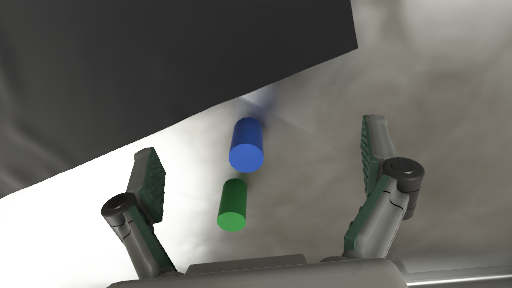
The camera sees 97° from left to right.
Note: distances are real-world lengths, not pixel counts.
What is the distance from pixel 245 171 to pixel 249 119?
0.047m

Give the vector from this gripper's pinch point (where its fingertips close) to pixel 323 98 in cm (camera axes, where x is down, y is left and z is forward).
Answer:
(-3.9, -5.6, 3.3)

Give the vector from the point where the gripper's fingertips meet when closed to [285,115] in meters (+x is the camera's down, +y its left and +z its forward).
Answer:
(-0.026, -0.025, 0.041)

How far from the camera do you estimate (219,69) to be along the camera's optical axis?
0.178 meters

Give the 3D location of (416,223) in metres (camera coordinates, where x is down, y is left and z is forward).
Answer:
(0.094, -0.189, 0.270)

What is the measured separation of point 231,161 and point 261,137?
33mm

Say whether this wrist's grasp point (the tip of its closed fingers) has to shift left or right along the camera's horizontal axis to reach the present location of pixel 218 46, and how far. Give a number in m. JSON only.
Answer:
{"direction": "left", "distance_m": 0.028}

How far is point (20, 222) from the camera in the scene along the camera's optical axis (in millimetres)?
271

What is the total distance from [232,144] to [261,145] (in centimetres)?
2.2

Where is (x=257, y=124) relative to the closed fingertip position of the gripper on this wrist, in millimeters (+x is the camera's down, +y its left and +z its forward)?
(-18, -1, 37)

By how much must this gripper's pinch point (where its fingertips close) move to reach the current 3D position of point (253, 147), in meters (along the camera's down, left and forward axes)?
(0.001, 0.002, 0.005)

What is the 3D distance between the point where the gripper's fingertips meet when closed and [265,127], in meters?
0.050

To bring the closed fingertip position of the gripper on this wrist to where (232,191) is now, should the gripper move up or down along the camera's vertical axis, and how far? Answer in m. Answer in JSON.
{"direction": "down", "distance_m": 0.044}

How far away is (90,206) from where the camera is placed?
257mm

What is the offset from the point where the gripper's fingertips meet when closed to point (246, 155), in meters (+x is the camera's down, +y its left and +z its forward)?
(0.007, 0.008, 0.008)

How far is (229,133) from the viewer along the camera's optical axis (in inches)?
8.21

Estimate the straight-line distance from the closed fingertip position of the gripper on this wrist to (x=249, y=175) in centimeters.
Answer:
8.2

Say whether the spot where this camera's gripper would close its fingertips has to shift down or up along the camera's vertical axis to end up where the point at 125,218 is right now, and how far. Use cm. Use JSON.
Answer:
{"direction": "down", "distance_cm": 3.2}

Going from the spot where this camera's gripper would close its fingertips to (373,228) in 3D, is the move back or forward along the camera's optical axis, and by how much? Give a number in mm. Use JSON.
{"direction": "back", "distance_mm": 78}

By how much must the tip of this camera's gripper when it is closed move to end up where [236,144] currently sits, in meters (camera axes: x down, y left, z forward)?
(-0.001, 0.015, 0.007)
